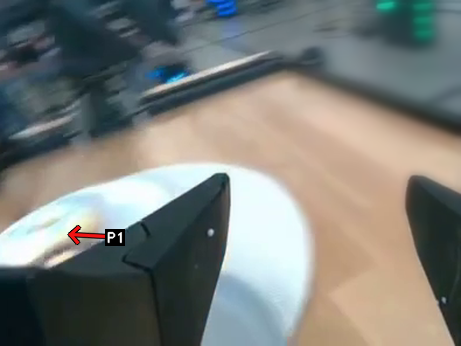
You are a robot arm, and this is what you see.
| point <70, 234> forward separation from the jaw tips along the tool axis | 21.0 cm |
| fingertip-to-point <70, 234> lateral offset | 22.0 cm to the left |
